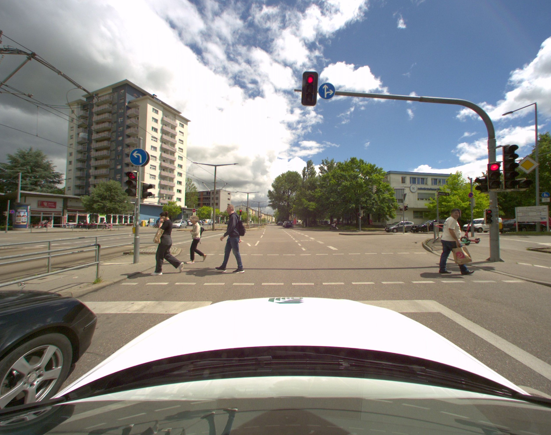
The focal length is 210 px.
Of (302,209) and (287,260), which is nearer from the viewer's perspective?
(287,260)

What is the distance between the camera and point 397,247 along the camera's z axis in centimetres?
1043

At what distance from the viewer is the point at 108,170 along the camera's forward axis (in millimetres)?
64778

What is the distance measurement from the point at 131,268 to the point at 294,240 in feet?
34.3

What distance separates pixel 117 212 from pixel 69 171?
4832cm

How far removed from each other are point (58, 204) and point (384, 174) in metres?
60.8

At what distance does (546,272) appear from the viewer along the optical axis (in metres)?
5.13

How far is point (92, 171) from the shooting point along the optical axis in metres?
66.3

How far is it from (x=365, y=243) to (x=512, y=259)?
21.4 ft

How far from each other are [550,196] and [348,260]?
2096cm

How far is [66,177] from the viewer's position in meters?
71.4

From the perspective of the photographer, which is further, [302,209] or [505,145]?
[302,209]

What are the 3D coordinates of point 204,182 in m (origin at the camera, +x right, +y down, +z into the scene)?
(-10.21, -4.98, 31.43)

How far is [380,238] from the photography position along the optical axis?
15.3m

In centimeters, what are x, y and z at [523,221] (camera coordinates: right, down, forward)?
(2402, 44, 1962)

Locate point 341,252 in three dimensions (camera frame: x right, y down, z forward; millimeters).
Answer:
(3024, 1536, 9473)

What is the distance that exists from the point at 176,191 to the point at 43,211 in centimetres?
3176

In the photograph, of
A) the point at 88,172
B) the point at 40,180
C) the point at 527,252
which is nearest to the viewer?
the point at 527,252

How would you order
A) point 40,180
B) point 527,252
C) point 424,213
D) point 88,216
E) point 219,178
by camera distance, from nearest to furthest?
point 527,252, point 219,178, point 424,213, point 88,216, point 40,180

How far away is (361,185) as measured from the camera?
33048mm

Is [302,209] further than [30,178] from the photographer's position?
No

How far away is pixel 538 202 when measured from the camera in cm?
1550

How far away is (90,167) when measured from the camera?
67369 mm
